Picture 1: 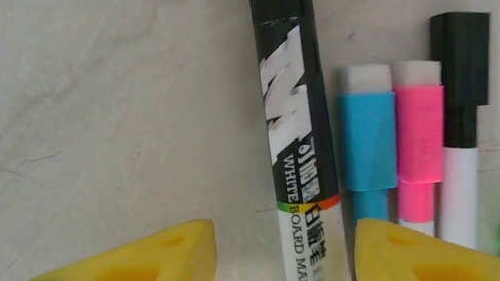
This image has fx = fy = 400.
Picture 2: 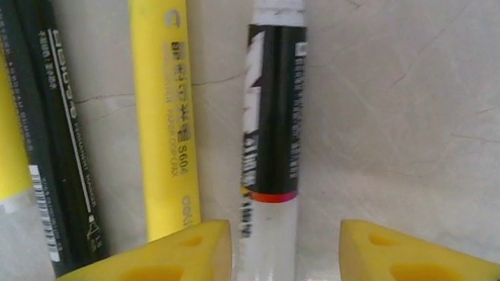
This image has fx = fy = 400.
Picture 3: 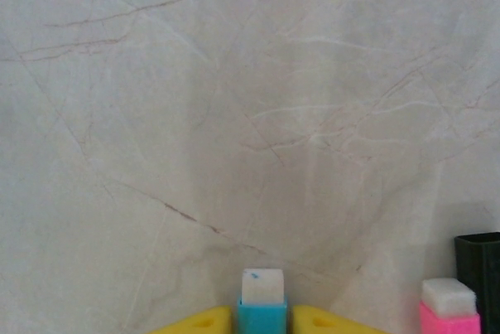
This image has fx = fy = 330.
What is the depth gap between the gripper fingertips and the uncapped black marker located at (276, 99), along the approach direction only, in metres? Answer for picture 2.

0.019 metres

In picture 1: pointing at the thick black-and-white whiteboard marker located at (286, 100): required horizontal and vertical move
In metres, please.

0.000 metres right / 0.031 metres up

